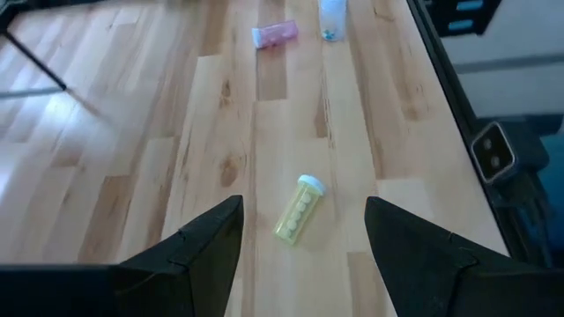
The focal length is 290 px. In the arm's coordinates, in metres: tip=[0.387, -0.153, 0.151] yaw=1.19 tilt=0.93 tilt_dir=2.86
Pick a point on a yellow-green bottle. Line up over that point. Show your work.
Yellow-green bottle: pixel (298, 210)
Going straight down, the gripper lands at: (322, 284)
Offset right in the picture: about -0.018 m
Offset up in the picture: about 0.068 m
Picture right, in the arm's axes = (cos(yaw), sin(yaw)) = (cos(1.19), sin(1.19)) = (0.372, 0.928)
Picture up, in the arm's axes = (-sin(yaw), cos(yaw)) = (-0.928, 0.372)
Move = offset right * picture right + offset up * picture up = -0.018 * (0.372, 0.928) + 0.068 * (-0.928, 0.372) = (-0.070, 0.009) m
Target = tip + move = (0.387, -0.153) + (-0.070, 0.009) = (0.317, -0.144) m
Length of the move = sqrt((-0.070)^2 + 0.009^2) = 0.071 m
Lined up before moving (within 0.02 m)? 0.071 >= 0.02, so no
